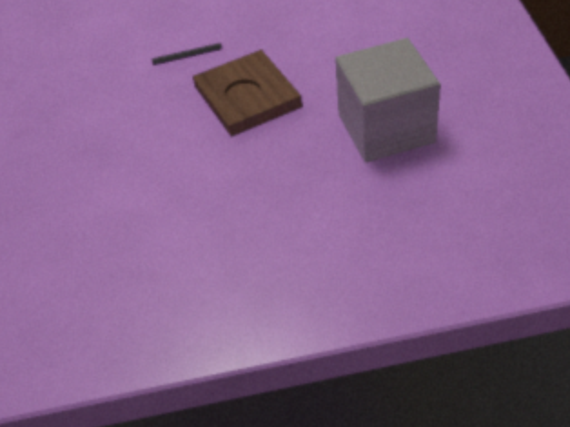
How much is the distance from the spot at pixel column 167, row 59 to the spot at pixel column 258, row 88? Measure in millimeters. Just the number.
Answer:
86
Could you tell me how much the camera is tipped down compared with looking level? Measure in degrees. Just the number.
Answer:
48
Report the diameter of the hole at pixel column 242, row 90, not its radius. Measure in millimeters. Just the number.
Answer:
26
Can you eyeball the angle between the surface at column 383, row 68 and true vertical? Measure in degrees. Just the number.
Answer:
90
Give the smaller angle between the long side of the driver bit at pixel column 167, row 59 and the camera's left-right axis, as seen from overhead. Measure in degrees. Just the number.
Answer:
15
